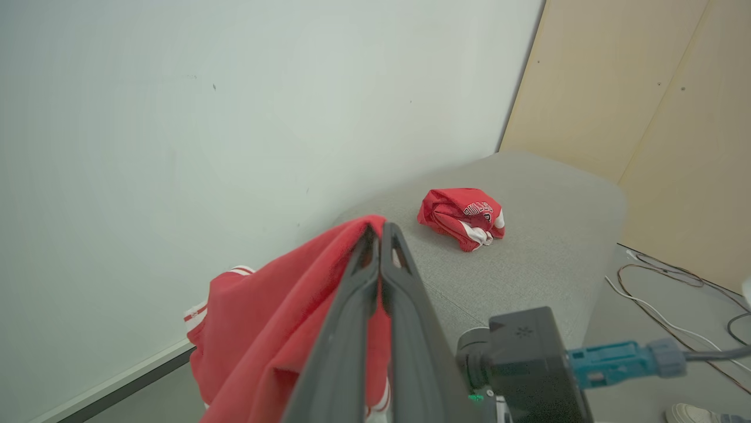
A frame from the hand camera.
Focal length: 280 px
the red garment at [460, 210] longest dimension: 20.2 centimeters
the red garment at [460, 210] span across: 11.8 centimeters
